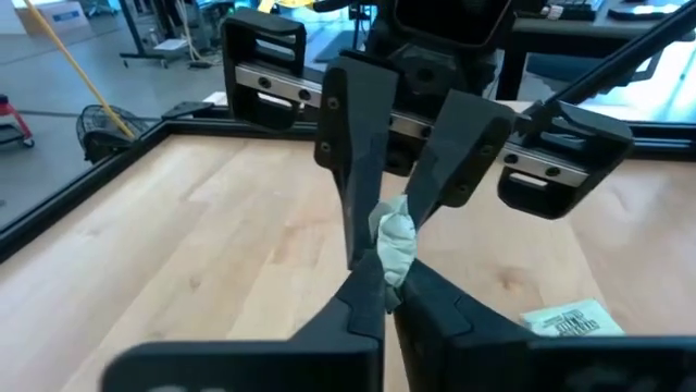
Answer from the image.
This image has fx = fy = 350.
Say which is nearer to the lens: the surface at (603, 17) or the sachet at (390, 273).
Answer:
The sachet at (390, 273) is nearer.
Judging by depth only, is the surface at (663, 39) nearer to the viewer than the surface at (210, 54)? Yes or no?
Answer:
Yes
farther from camera: the surface at (204, 362) or the surface at (184, 58)?
Answer:
That would be the surface at (184, 58).
The surface at (172, 66) and the surface at (190, 339): which one is nearer to the camera?
Answer:
The surface at (190, 339) is nearer.
Between the surface at (172, 66) and the sachet at (390, 273), how far is it?
Answer:
I'd say 4566 millimetres.
Compute the norm of the vector from the surface at (663, 39) to the surface at (204, 362).
Answer:
Close to 503 millimetres.
